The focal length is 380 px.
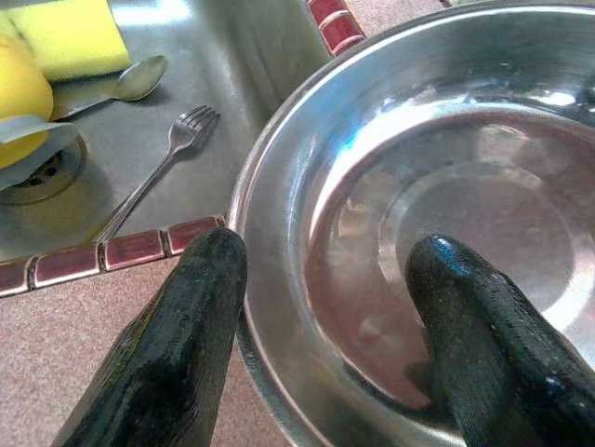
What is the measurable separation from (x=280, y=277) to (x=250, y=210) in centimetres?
2.5

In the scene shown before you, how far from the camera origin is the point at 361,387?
114 mm

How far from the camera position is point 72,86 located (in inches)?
13.00

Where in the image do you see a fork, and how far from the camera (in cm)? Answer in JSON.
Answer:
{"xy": [167, 158], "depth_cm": 32.3}

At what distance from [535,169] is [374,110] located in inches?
2.65

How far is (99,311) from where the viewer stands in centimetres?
14.9

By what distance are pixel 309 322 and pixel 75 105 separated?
313mm

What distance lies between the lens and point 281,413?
0.095 metres

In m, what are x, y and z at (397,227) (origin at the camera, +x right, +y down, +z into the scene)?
(0.038, 0.003, 0.144)

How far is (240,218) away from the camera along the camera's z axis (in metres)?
0.125

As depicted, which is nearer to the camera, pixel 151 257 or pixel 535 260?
pixel 535 260

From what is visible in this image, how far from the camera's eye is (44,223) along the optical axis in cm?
28.8

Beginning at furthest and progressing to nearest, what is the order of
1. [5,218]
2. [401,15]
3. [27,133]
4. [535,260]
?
[5,218], [27,133], [401,15], [535,260]

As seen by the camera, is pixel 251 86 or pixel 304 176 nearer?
pixel 304 176

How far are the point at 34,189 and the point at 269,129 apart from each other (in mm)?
252

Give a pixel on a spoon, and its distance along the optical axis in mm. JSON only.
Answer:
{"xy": [130, 82], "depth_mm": 335}

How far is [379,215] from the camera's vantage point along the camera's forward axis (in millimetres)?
146

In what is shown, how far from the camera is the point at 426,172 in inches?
5.92

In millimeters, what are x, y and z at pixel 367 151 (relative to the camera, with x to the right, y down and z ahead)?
(28, -28, 153)
